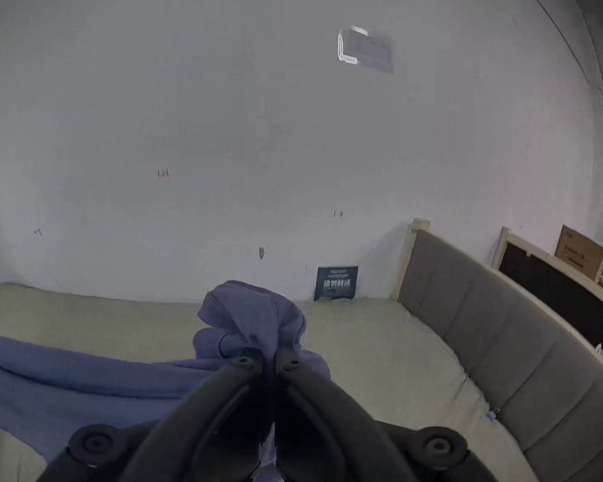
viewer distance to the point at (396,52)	0.68 metres.
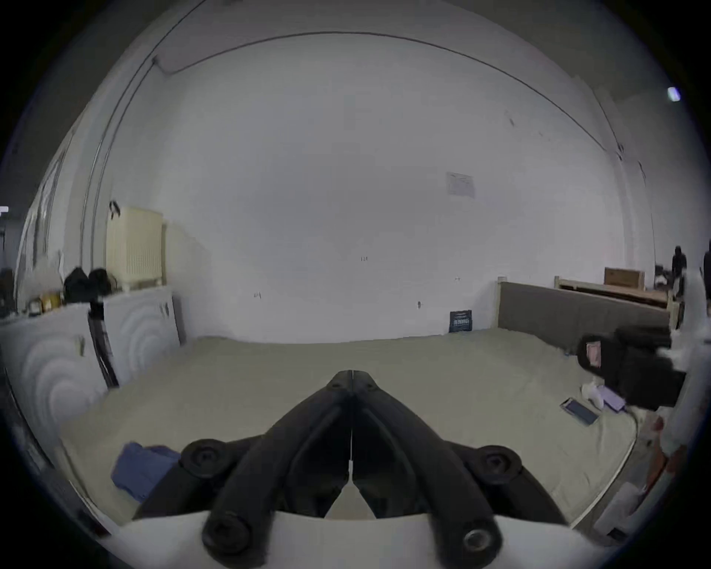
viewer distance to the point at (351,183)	1.15 metres.
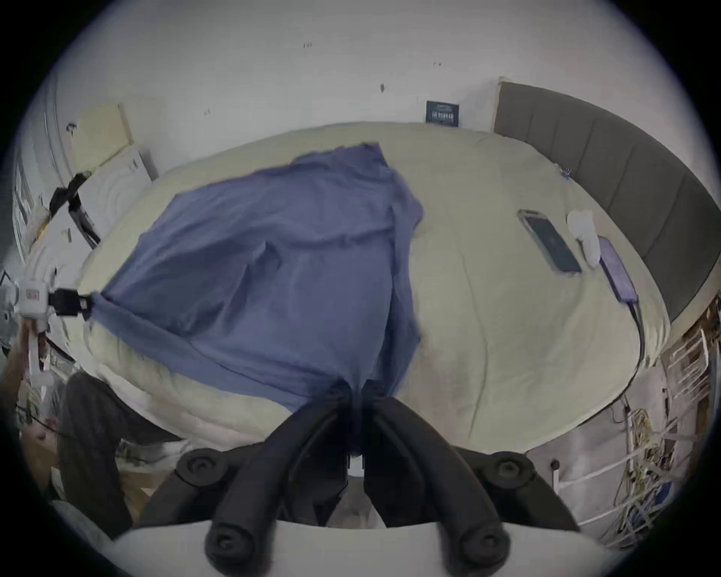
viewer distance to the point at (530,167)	0.40 metres.
